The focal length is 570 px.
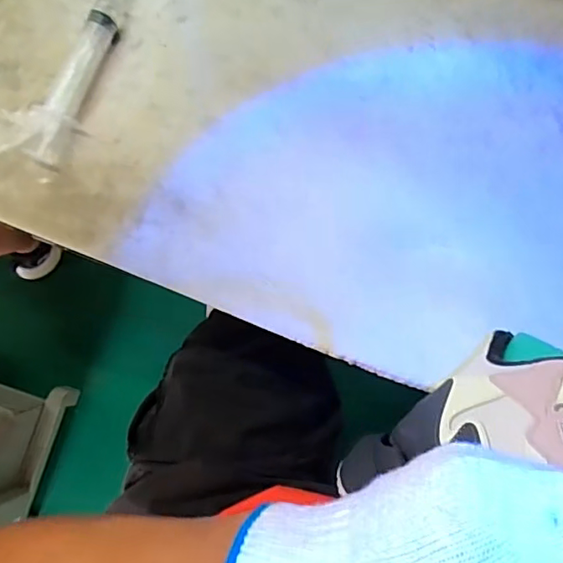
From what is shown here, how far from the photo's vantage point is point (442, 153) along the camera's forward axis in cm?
39.6

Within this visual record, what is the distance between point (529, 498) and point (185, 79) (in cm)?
35.0

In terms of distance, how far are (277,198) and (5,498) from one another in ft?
2.869

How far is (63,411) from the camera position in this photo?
108.4 centimetres

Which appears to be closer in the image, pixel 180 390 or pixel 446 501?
pixel 446 501

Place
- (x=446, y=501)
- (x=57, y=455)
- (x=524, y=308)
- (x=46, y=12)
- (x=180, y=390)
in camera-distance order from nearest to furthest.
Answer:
1. (x=446, y=501)
2. (x=524, y=308)
3. (x=46, y=12)
4. (x=180, y=390)
5. (x=57, y=455)

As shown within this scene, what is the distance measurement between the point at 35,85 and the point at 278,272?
0.230 m

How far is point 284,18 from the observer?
0.410 metres

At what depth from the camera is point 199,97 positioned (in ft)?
1.343

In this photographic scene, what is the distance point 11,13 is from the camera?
42.5 centimetres

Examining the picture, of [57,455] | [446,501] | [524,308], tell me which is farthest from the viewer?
[57,455]

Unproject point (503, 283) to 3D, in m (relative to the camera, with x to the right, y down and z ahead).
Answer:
(0.148, 0.001, 0.384)

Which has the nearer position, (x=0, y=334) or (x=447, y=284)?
(x=447, y=284)

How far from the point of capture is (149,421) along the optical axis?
537mm

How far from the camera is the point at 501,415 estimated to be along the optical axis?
0.288m

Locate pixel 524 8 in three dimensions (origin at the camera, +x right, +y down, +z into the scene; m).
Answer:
(0.168, -0.189, 0.398)

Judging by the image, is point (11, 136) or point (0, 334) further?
point (0, 334)

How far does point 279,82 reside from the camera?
407mm

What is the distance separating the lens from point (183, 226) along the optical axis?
0.397 meters

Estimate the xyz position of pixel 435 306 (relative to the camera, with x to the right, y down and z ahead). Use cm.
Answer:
(10.4, 1.7, 38.6)

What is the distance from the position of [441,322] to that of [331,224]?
0.099 metres

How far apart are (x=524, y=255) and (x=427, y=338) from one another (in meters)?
0.085

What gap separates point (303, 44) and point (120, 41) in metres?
0.135
